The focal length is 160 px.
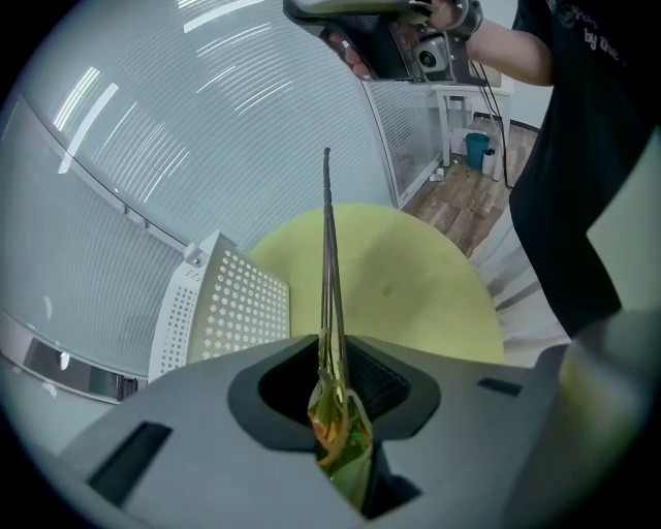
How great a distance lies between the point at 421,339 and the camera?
20.9cm

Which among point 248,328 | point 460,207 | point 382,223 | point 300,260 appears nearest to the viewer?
point 248,328

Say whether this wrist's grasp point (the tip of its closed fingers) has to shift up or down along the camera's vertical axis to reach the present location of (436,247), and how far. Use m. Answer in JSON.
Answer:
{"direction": "up", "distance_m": 0.081}

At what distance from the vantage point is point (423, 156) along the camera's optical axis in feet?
3.536

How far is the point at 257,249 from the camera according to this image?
551mm

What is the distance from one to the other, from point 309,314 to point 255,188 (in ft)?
1.794

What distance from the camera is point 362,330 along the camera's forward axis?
259mm

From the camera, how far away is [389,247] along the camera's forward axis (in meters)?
0.311

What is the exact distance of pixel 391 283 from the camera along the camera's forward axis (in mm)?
275

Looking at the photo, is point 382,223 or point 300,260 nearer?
point 382,223

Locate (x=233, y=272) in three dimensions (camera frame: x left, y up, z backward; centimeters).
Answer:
(16.3, -1.8, -23.6)

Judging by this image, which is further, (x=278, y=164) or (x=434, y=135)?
(x=434, y=135)

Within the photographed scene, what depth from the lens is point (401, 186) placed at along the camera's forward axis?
3.608ft

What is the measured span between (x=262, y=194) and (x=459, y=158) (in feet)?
6.009

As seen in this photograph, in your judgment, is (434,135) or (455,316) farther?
(434,135)

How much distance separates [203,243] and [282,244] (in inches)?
10.09

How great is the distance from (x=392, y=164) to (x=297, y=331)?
3.659ft

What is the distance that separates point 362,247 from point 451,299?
0.205 meters

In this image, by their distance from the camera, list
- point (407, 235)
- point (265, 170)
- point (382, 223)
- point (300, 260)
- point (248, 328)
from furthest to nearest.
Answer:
point (265, 170) → point (300, 260) → point (382, 223) → point (407, 235) → point (248, 328)

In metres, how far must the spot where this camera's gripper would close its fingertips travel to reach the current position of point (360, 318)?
0.173

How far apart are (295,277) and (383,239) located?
0.235 m

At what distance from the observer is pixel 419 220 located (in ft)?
1.010

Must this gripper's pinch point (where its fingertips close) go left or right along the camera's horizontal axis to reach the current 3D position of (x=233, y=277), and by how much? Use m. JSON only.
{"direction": "left", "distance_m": 0.169}

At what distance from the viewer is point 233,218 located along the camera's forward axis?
0.576 metres

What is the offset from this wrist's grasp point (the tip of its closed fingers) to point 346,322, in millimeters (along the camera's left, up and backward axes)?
(-21, -60, -167)

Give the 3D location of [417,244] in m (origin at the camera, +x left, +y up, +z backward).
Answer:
(-0.173, 0.035, -0.286)

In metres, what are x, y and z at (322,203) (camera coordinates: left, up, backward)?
(0.044, 0.309, -0.785)
